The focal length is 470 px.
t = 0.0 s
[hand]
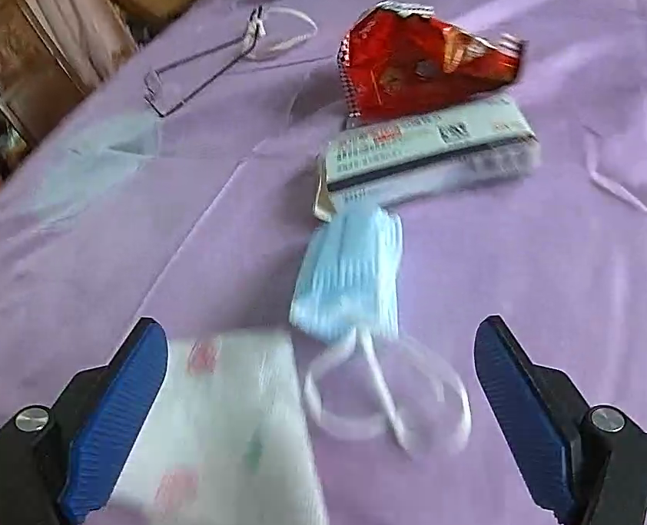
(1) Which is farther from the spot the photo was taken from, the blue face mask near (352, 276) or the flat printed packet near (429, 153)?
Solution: flat printed packet
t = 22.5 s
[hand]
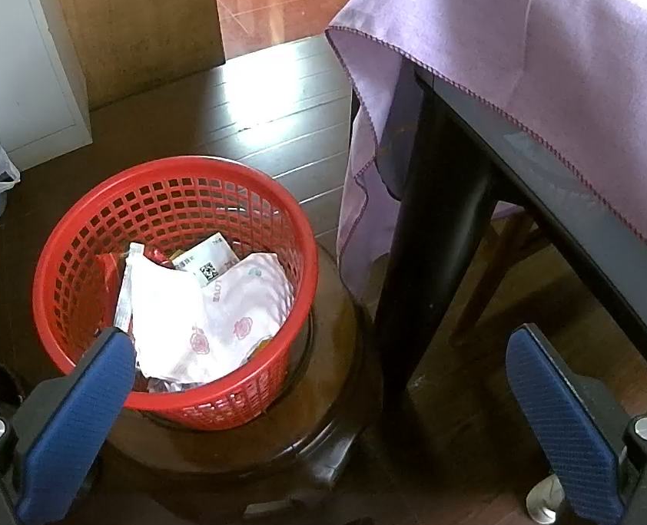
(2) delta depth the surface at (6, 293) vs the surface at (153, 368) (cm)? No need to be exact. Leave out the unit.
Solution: 64
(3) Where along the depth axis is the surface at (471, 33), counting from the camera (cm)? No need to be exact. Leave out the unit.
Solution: 22
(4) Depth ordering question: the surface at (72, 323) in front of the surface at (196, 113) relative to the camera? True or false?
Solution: true
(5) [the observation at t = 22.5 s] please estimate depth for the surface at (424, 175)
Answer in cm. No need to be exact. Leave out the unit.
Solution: 38
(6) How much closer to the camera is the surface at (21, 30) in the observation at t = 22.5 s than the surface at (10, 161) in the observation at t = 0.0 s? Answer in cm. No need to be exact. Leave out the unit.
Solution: 194
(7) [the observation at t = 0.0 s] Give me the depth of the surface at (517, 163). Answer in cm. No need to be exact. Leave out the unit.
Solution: 20
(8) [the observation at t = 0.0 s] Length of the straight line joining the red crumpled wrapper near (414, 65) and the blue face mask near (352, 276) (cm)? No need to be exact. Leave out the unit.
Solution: 14
